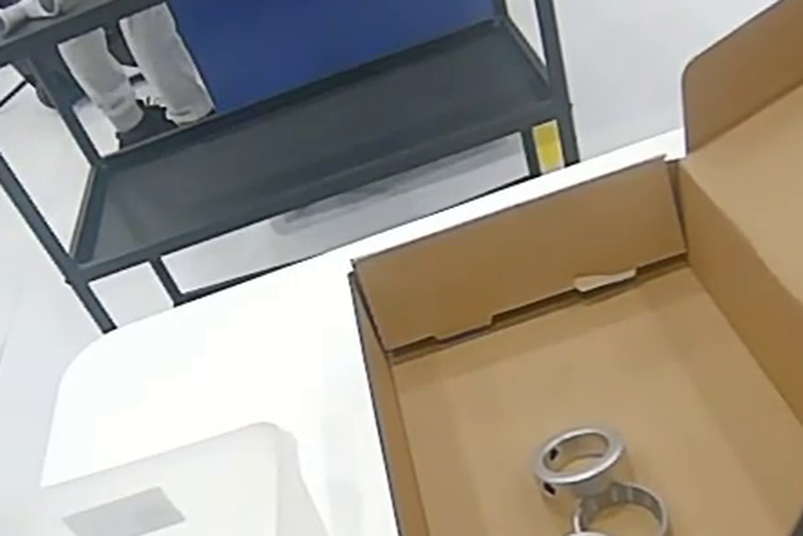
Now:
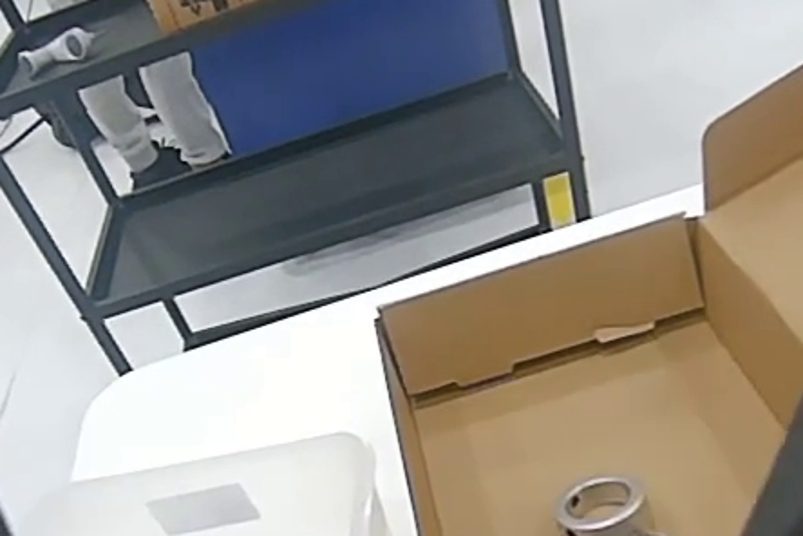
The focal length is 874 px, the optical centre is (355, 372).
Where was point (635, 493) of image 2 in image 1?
[614, 444]
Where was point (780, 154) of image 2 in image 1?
[764, 92]
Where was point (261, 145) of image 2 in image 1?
[246, 100]
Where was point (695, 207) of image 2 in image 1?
[676, 149]
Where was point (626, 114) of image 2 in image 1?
[617, 58]
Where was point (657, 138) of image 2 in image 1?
[650, 84]
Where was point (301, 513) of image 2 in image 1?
[273, 473]
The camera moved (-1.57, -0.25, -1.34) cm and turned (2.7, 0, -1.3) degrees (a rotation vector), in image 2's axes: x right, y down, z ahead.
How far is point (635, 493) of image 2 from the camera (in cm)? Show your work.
Same point in image 1: (614, 444)
Lens distortion: small
Without the rotation = (614, 444) rotated by (-2.7, 0, 1.3) degrees = (613, 492)
Disparity in x = 613 − 635 = -22 px
Pixels from centre = 613 − 355 = 258 px
Depth = (focal length × move right − pixels from centre × move ahead) ÷ disparity = (874 × (-1.57) − 258 × (-1.34)) ÷ (-22) = (-1372.18 − (-345.72)) ÷ (-22) = -1026.46 ÷ (-22) = 46.7 cm
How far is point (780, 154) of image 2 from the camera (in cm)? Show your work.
Same point in image 1: (764, 92)
Lens distortion: small
Without the rotation = (764, 92) rotated by (-2.7, 0, 1.3) degrees = (764, 146)
Disparity in x = 764 − 780 = -16 px
Pixels from centre = 764 − 355 = 409 px
Depth = (focal length × move right − pixels from centre × move ahead) ÷ disparity = (874 × (-1.57) − 409 × (-1.34)) ÷ (-16) = (-1372.18 − (-548.06)) ÷ (-16) = -824.12 ÷ (-16) = 51.5 cm
